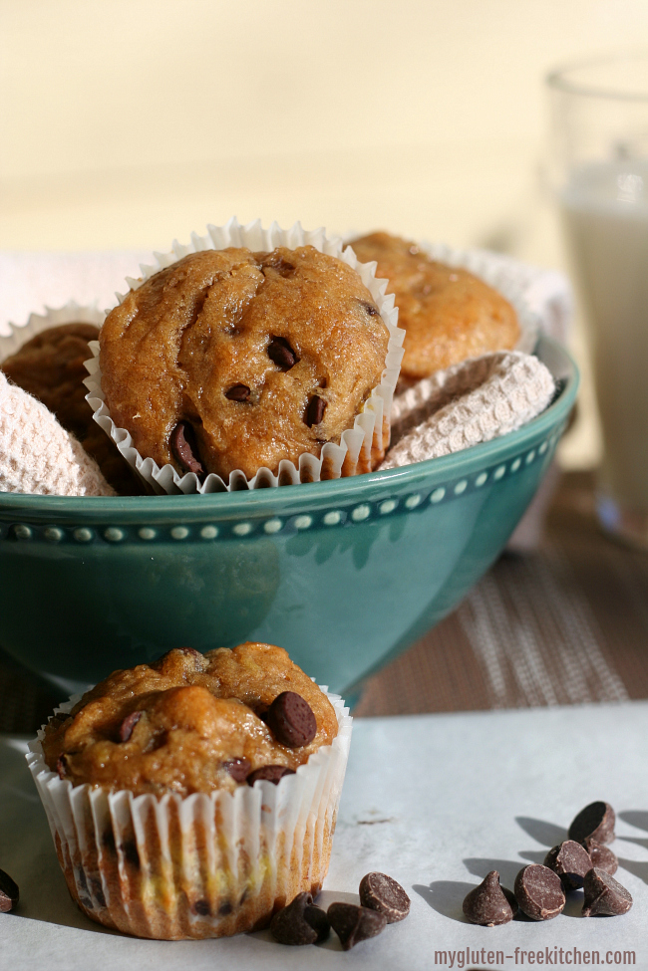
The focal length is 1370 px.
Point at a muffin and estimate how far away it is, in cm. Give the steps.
Position in the image: (195, 790)
Endpoints: (61, 864), (345, 709)
Span in pixels = √((345 - 61)² + (864 - 709)²) = 324 px
Physical span ≈ 6.8 cm
Distance from the camera = focal length · physical span / span in pixels = 1370 · 6.8 / 324 = 28.8 cm
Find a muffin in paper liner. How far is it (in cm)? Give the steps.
Position in the image: (196, 847)
Endpoints: (59, 861), (334, 829)
Span in pixels = √((334 - 59)² + (861 - 829)²) = 277 px
Physical span ≈ 5.8 cm
Distance from the camera = focal length · physical span / span in pixels = 1370 · 5.8 / 277 = 28.7 cm
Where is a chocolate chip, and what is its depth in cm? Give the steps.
Position in the image: (300, 922)
Endpoints: (270, 927), (327, 918)
Span in pixels = √((327 - 270)² + (927 - 918)²) = 58 px
Physical span ≈ 1.2 cm
Distance from the camera = focal length · physical span / span in pixels = 1370 · 1.2 / 58 = 28.3 cm
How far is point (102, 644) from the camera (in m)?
0.327
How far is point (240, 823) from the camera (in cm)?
28.3
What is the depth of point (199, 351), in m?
0.323
